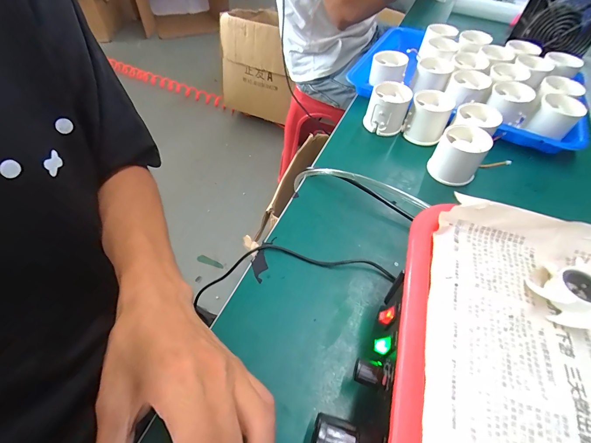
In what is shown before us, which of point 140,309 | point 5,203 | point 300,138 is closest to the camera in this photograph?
point 140,309

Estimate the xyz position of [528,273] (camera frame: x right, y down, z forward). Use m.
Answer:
(0.155, 0.035, 0.198)

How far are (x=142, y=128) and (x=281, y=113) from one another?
125.5 centimetres

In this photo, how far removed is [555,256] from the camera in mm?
206

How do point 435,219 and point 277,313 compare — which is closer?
point 435,219

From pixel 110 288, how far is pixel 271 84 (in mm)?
1329

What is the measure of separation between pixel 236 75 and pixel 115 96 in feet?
4.40

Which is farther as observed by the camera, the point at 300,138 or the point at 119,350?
the point at 300,138

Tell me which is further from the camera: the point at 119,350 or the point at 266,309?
the point at 266,309

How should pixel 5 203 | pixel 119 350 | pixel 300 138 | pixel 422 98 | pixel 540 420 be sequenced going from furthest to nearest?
pixel 300 138 → pixel 422 98 → pixel 5 203 → pixel 119 350 → pixel 540 420

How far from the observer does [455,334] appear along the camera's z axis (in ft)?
0.57

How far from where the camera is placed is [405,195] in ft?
0.94

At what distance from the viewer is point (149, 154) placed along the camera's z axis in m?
0.34

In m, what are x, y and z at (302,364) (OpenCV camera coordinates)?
(0.006, 0.116, 0.241)

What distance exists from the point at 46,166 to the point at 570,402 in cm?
35.8

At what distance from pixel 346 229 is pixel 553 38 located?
55.7cm

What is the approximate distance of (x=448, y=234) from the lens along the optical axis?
0.700 ft

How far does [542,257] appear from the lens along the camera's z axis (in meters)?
0.21

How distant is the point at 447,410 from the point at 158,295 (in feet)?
0.62

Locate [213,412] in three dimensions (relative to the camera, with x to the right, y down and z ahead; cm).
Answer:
(-4.0, 9.4, 14.6)

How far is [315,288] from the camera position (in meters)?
0.28

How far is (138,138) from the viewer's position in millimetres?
320

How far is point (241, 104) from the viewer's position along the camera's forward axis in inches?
61.72
